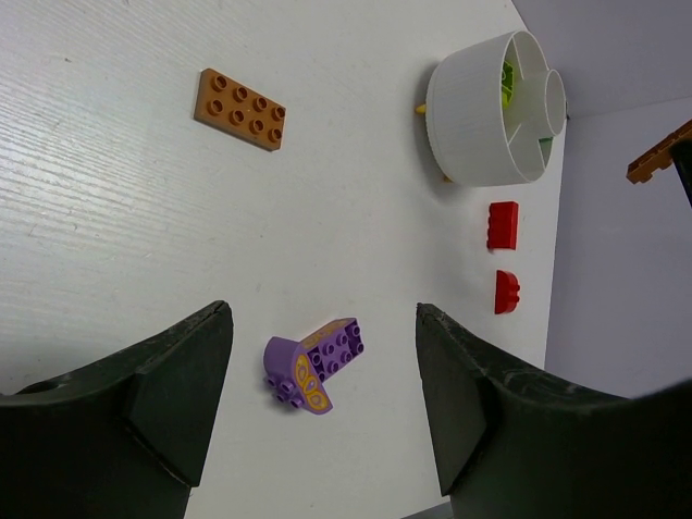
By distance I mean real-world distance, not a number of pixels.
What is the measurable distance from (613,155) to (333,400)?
0.771 meters

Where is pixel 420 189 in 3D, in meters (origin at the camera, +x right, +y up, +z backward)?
(0.080, 0.074, -0.460)

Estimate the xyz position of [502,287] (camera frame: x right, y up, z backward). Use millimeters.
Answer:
(220, -40, -603)

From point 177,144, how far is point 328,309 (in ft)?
0.572

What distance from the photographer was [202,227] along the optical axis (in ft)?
0.898

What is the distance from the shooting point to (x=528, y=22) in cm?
67.7

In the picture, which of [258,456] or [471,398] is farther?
[258,456]

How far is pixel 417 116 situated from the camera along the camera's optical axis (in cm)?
45.2

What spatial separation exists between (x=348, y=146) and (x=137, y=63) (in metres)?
0.181

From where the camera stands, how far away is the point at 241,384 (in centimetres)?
29.7

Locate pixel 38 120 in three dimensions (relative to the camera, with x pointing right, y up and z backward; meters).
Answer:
(-0.153, 0.069, -0.208)

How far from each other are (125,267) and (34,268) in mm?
44

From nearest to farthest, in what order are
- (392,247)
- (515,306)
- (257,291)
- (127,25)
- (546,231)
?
(127,25)
(257,291)
(392,247)
(515,306)
(546,231)

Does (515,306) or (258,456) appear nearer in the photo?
(258,456)

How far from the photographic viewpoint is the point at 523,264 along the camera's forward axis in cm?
68.5

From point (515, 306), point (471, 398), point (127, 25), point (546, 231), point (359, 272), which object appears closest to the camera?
point (471, 398)

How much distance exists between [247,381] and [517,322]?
50.0 cm

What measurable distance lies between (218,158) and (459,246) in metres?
0.335

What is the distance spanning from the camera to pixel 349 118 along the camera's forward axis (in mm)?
376

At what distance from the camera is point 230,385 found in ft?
0.955

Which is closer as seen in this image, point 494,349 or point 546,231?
point 494,349

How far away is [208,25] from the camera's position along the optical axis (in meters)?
0.274

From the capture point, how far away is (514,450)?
6.4cm
